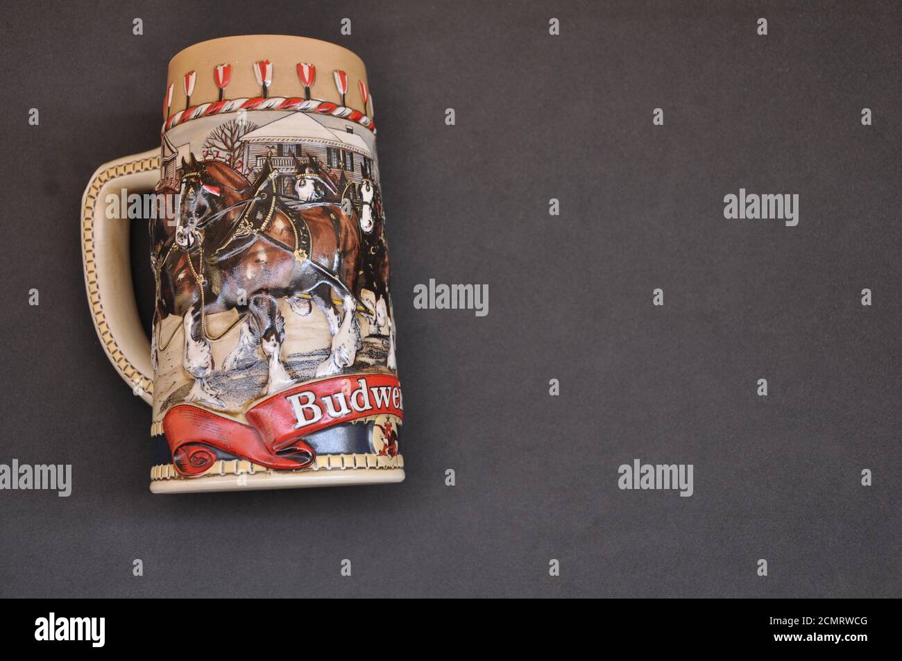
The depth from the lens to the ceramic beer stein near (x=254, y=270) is 53.0 centimetres.
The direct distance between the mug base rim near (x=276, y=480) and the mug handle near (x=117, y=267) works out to 12.9 centimetres.
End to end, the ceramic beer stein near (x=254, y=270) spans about 16.7 centimetres.
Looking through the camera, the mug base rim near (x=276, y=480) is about 52.7 centimetres away.
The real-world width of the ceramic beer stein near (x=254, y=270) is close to 11.2 centimetres.
